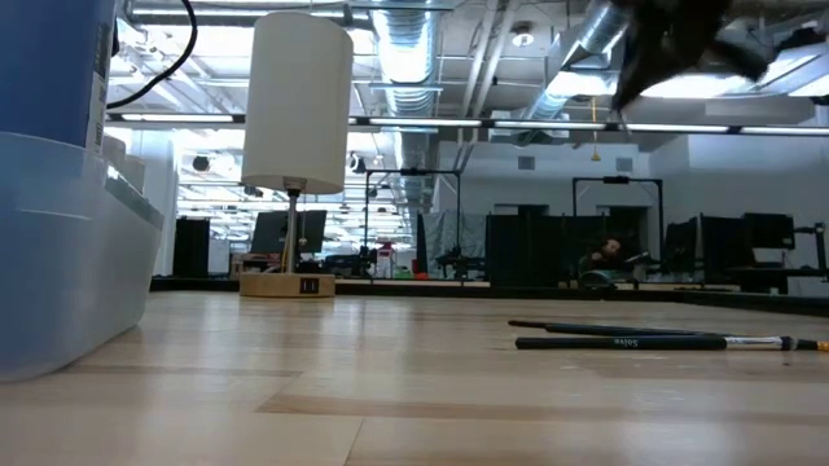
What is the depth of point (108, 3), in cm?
36.7
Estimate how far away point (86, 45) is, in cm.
34.0
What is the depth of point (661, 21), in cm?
36.6
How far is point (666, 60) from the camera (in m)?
0.389
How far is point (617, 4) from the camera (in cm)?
35.2
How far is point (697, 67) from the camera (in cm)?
37.8
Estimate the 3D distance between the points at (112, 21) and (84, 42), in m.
0.039
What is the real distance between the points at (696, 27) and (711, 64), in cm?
5.7
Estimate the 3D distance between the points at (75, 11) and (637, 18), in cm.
47.8
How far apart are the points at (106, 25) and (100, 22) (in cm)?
0.8
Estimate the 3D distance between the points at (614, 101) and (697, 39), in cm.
8.1
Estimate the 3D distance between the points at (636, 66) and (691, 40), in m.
0.056
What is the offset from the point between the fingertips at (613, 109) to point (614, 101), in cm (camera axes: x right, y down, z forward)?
-0.4, -0.5, -1.1
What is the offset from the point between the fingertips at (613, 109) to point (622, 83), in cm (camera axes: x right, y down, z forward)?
-0.2, -1.9, -2.3
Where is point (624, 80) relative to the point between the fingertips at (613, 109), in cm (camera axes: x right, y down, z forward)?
-0.2, -1.9, -2.7
